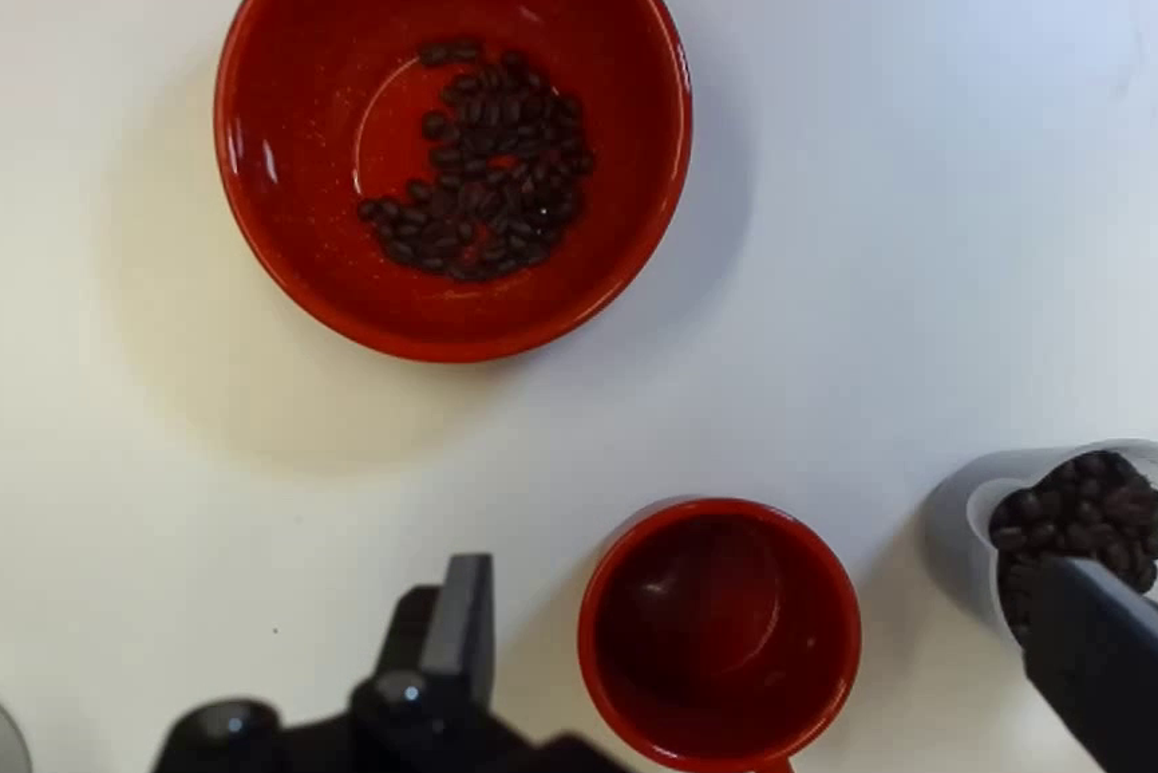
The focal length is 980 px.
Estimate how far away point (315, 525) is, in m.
0.402
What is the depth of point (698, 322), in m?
0.392
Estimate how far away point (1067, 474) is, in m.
0.320
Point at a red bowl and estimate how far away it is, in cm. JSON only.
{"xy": [324, 89], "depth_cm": 36.7}
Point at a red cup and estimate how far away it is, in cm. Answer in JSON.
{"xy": [716, 620], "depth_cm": 39.7}
